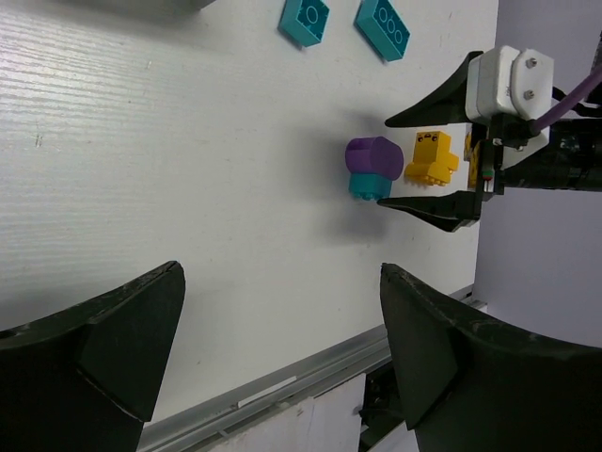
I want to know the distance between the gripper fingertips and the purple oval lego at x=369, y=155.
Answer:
around 244 millimetres
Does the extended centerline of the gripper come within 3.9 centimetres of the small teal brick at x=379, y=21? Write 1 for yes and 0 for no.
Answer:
0
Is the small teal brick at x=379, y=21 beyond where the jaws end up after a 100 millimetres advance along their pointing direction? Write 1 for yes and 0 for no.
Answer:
1
